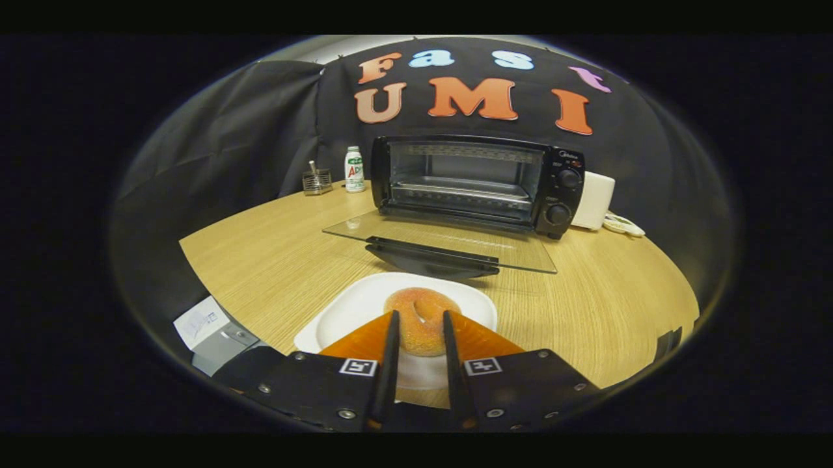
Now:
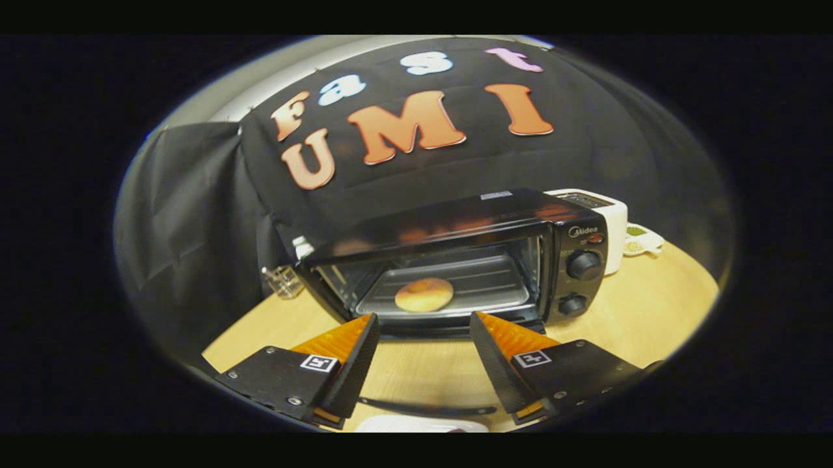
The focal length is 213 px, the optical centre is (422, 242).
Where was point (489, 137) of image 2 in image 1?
[536, 123]
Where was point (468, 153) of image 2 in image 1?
[514, 128]
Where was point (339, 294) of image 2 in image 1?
[391, 168]
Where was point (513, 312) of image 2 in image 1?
[513, 206]
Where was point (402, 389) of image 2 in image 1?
hidden
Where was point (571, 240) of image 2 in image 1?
[560, 157]
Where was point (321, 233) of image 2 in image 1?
hidden
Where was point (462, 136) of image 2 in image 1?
[515, 116]
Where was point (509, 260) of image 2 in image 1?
[520, 189]
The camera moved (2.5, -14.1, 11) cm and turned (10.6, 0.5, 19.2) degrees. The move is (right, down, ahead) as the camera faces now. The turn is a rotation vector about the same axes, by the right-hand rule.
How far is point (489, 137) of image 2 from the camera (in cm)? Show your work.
Match in image 1: (536, 123)
Lens distortion: too large to triangulate
Depth by eye: about 55.2 cm
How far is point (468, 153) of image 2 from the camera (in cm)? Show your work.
Match in image 1: (514, 128)
Lens distortion: too large to triangulate
Depth by eye: about 59.0 cm
